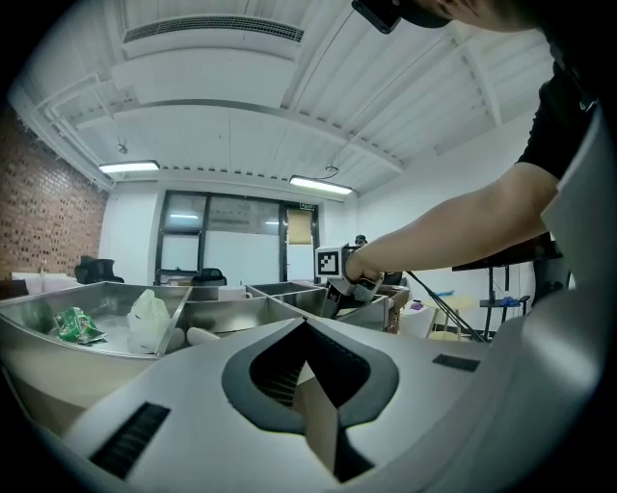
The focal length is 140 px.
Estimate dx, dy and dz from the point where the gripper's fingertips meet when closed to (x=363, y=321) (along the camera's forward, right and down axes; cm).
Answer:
(17.2, 11.2, 10.7)

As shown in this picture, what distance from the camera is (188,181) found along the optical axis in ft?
7.11

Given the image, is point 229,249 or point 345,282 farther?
point 229,249

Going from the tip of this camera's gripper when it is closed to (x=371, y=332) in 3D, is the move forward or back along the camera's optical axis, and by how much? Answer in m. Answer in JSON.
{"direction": "back", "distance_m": 0.031}

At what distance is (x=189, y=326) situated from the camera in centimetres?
25.5

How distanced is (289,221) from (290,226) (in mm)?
114

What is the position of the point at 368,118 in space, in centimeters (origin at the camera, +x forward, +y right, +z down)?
(151.1, 82.0, -174.0)

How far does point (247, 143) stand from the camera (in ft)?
6.08

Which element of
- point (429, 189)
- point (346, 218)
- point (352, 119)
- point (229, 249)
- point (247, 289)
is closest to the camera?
point (247, 289)

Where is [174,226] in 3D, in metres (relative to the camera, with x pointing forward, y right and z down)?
(2.204, -2.584, -0.387)

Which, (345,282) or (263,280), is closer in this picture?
(345,282)

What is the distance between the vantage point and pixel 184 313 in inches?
9.54

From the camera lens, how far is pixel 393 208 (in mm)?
2597

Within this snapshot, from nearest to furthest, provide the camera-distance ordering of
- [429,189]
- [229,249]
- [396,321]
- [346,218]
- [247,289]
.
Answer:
[396,321] → [247,289] → [429,189] → [229,249] → [346,218]

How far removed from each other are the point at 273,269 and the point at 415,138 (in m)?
3.58

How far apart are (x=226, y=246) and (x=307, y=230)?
180.9cm

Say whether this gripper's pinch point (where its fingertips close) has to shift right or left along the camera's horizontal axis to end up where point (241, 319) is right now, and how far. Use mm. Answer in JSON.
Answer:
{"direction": "left", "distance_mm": 182}

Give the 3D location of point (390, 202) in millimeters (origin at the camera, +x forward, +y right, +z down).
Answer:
(2656, 1676, -897)

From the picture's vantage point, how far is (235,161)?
86.51 inches

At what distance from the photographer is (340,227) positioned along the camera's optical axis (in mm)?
3575

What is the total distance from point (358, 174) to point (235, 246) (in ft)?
9.66

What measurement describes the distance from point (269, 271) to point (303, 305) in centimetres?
266.8

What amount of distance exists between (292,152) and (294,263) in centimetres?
218.7

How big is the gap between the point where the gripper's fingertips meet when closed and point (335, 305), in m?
0.25

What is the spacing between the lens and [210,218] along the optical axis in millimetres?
2564

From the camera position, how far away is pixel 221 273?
1866 millimetres

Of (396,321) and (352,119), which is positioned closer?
(396,321)
